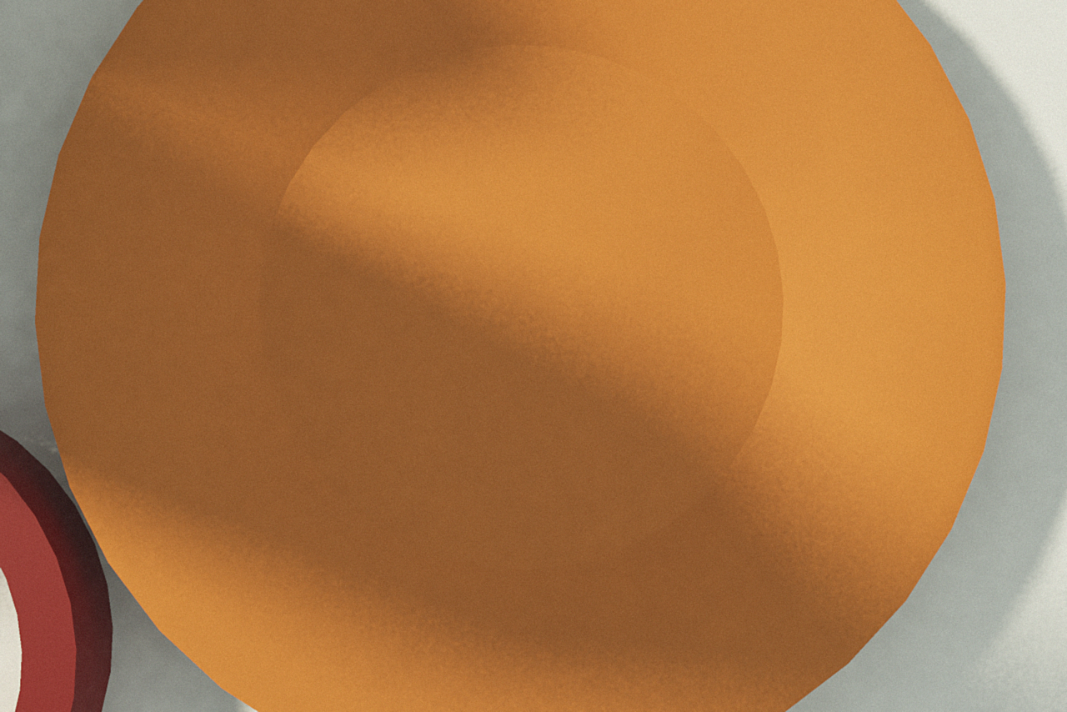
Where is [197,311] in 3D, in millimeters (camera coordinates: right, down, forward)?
(-62, -8, 291)

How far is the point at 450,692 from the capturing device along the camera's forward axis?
0.936ft

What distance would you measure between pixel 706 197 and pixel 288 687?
0.391ft

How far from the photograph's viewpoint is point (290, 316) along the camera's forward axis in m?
0.296

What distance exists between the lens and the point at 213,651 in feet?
0.924

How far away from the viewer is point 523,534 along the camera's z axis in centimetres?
29.5

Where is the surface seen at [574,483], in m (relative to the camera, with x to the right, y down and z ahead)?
(0.008, 0.024, 0.295)

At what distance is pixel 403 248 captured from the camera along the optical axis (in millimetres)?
296

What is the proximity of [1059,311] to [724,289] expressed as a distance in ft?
0.213

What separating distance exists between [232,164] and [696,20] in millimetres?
90

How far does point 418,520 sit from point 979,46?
0.141 m

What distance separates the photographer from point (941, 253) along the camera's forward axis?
0.285 meters

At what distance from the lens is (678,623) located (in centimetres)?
28.8

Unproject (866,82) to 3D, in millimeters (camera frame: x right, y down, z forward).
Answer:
(61, -50, 286)

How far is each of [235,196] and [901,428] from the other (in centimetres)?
13.1

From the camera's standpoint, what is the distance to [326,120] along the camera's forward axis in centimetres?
29.6

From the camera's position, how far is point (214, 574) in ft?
0.935

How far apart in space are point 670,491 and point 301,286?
80 millimetres
